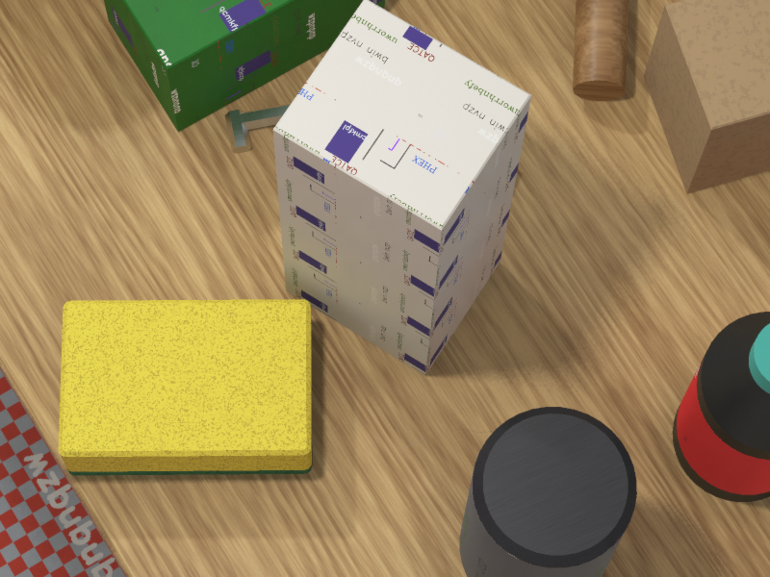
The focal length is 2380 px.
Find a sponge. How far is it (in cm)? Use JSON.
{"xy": [186, 387], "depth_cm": 104.4}
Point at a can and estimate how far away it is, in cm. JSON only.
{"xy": [548, 497], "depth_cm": 94.4}
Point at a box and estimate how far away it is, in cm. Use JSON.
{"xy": [397, 184], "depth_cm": 90.1}
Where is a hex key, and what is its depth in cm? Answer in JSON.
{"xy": [248, 121], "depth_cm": 111.5}
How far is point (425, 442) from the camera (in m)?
1.08
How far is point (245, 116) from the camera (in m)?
1.12
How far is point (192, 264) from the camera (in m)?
1.10
